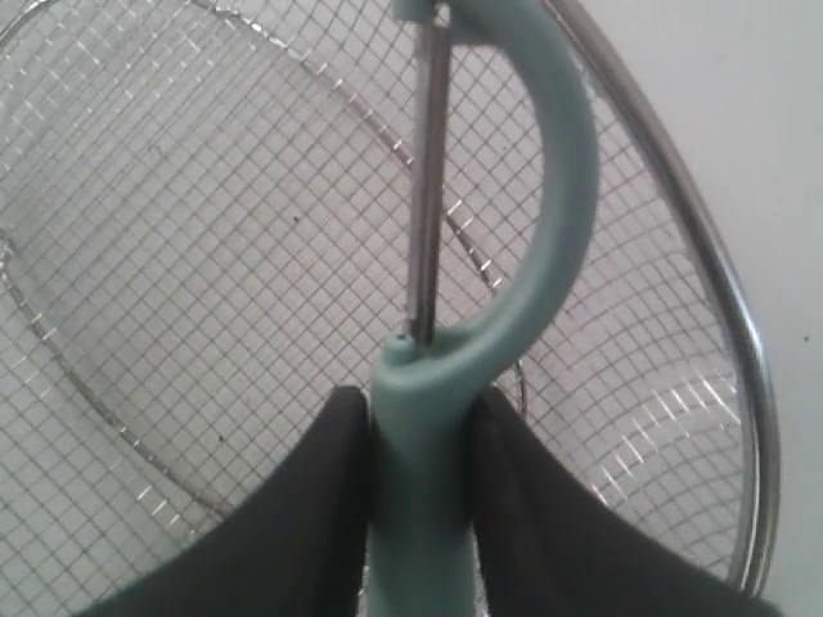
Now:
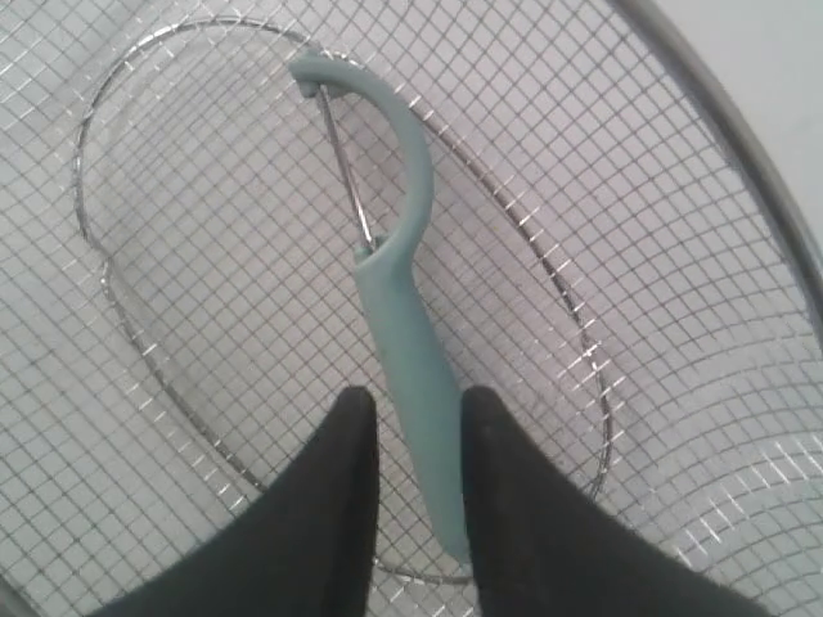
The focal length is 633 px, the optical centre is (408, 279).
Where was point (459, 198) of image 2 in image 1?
[360, 158]
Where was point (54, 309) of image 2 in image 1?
out of view
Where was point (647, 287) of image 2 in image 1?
hidden
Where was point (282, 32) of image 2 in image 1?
out of view
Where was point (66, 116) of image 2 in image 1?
out of view
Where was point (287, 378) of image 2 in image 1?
[198, 357]
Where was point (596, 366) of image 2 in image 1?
hidden
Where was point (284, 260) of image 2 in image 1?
[188, 234]
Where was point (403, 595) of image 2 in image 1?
hidden
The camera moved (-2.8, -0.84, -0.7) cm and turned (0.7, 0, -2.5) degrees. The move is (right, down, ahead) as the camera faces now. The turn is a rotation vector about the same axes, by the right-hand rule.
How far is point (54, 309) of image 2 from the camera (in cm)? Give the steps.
Match in image 1: out of view, so can't triangulate
Depth by eye: about 21.3 cm
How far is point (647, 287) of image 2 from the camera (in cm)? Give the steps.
Match in image 1: hidden, so can't triangulate
Depth by eye: about 19.9 cm
